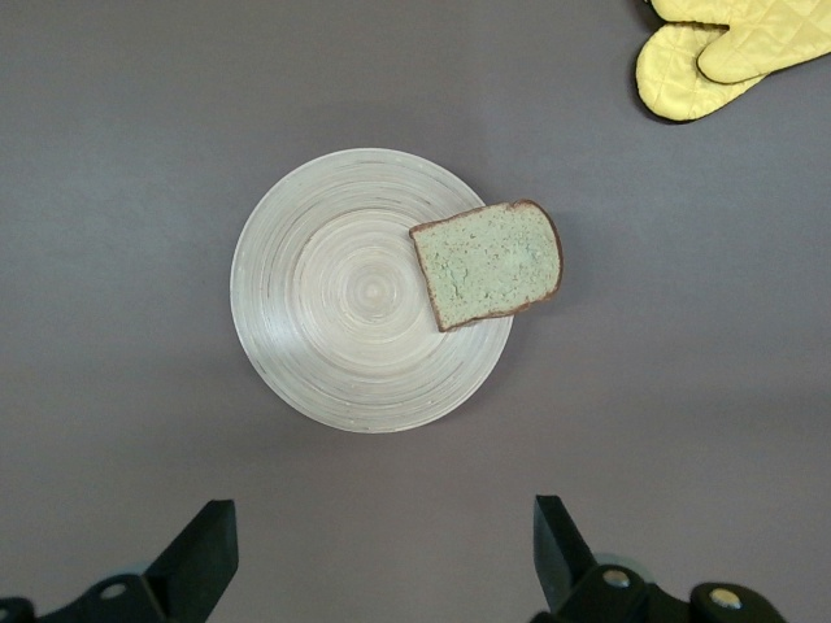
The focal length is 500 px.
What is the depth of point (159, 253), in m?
0.576
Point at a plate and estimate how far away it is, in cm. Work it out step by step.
Pixel: (333, 312)
Opposite edges: (331, 153), (399, 429)
Apparent size = √((399 - 331)² + (429 - 153)²) = 284 px
Actual size ≈ 30.0 cm
Depth = focal length × actual size / apparent size = 500 × 30.0 / 284 = 52.8 cm
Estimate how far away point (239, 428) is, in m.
0.596
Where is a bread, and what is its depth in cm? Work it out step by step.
Pixel: (491, 258)
Opposite edges: (426, 280), (560, 242)
Apparent size = √((560 - 426)² + (280 - 242)²) = 139 px
Actual size ≈ 14.1 cm
Depth = focal length × actual size / apparent size = 500 × 14.1 / 139 = 50.7 cm
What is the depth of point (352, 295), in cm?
56.3
